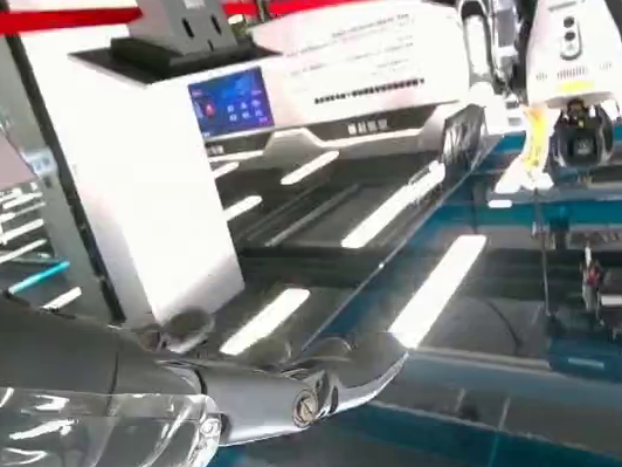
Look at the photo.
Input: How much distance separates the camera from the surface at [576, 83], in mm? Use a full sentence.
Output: The surface at [576, 83] is at a depth of 1625 mm.
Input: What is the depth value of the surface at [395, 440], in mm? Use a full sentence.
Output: From the lens, the surface at [395, 440] is about 2161 mm away.
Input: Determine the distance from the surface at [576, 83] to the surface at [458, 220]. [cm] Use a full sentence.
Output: The distance from the surface at [576, 83] to the surface at [458, 220] is 241.0 cm.
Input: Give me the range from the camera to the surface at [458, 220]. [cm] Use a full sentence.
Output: From the lens, the surface at [458, 220] is about 398.8 cm away.
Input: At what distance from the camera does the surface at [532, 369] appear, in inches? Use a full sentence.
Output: The surface at [532, 369] sits 84.2 in from the camera.
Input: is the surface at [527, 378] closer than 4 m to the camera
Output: Yes
